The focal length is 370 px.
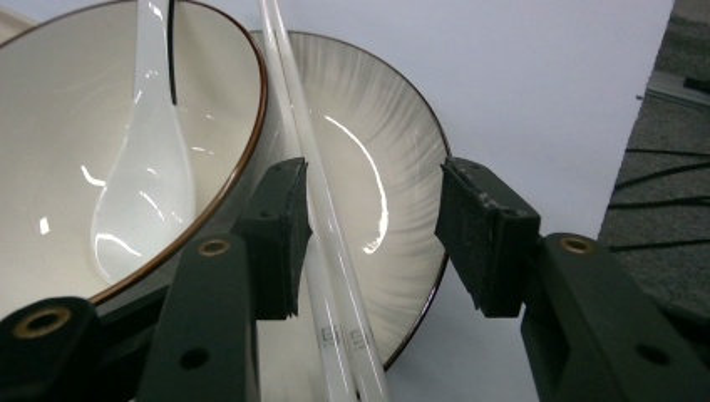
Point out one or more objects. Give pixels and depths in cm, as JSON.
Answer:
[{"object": "plate", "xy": [394, 201], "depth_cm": 14.6}, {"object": "chopsticks", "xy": [324, 226], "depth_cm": 13.5}, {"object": "bowl", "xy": [67, 143], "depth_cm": 13.6}]

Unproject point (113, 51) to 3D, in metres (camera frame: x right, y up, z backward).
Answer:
(-0.088, 0.055, -0.132)

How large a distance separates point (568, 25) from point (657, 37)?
44 mm

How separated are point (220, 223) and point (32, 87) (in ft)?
0.35

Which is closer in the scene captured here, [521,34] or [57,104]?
[57,104]

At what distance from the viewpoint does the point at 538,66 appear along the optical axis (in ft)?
0.63

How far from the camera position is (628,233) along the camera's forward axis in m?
0.88

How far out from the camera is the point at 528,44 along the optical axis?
20.2cm

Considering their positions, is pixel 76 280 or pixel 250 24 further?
pixel 250 24

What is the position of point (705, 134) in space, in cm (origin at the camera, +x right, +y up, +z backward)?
(95.6, 17.9, -98.5)

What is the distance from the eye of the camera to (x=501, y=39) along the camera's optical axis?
0.21m

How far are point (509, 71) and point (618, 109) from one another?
0.180 ft

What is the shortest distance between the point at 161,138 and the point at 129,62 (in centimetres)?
3.2

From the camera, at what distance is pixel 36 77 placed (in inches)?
5.07

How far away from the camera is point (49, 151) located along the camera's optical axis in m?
0.13

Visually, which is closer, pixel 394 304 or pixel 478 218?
pixel 478 218

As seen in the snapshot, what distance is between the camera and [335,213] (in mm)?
142

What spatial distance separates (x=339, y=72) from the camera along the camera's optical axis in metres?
0.17
